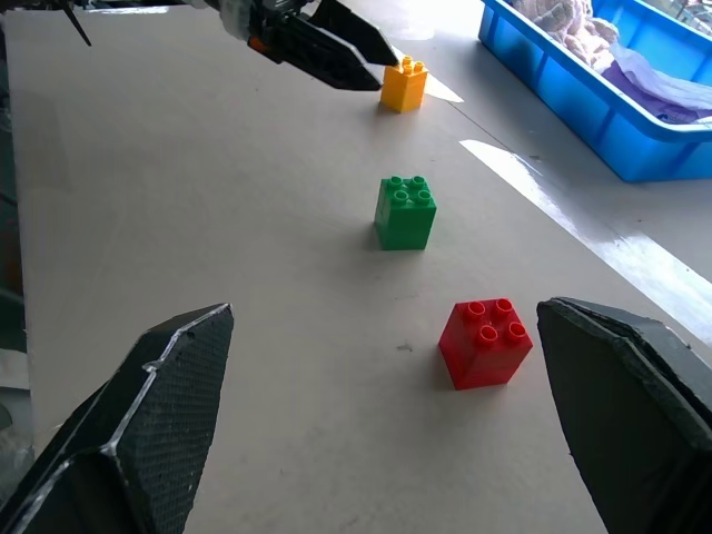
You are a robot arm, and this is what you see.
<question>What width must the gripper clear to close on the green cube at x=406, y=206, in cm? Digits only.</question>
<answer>3.9</answer>
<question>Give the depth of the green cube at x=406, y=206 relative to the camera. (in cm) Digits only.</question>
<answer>27.4</answer>
